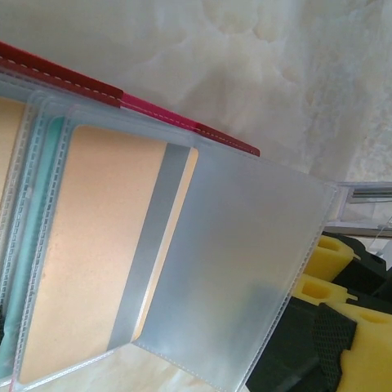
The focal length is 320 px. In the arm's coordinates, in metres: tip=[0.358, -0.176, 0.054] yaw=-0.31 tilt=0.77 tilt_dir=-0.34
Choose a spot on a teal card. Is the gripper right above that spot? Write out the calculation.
Teal card: pixel (29, 269)
Going straight down, the gripper lands at: (102, 271)
Gap right in the image ≈ -0.025 m
Gap up in the image ≈ 0.014 m
Image right, in the arm's axes = (cos(yaw), sin(yaw)) = (cos(-0.31), sin(-0.31)) = (0.952, -0.305)
Image up, in the arm's axes = (-sin(yaw), cos(yaw)) = (0.305, 0.952)
Move = gap right × image right + gap up × image up = -0.025 × (0.952, -0.305) + 0.014 × (0.305, 0.952) = (-0.020, 0.021) m
Target = tip + move = (0.358, -0.176) + (-0.020, 0.021) = (0.338, -0.155) m
Distance to move = √((-0.020)² + 0.021²) = 0.029 m
Lined up (within 0.02 m)? 0.029 ≥ 0.02, so no
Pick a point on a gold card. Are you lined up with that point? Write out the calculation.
Gold card: pixel (94, 253)
Going straight down, the gripper lands at: (102, 271)
Gap right in the image ≈ -0.003 m
Gap up in the image ≈ 0.009 m
Image right, in the arm's axes = (cos(yaw), sin(yaw)) = (cos(-0.31), sin(-0.31)) = (0.952, -0.305)
Image up, in the arm's axes = (-sin(yaw), cos(yaw)) = (0.305, 0.952)
Move = gap right × image right + gap up × image up = -0.003 × (0.952, -0.305) + 0.009 × (0.305, 0.952) = (0.000, 0.009) m
Target = tip + move = (0.358, -0.176) + (0.000, 0.009) = (0.358, -0.167) m
Distance to move = √(0.000² + 0.009²) = 0.009 m
Lined up (within 0.02 m)? 0.009 < 0.02, so yes
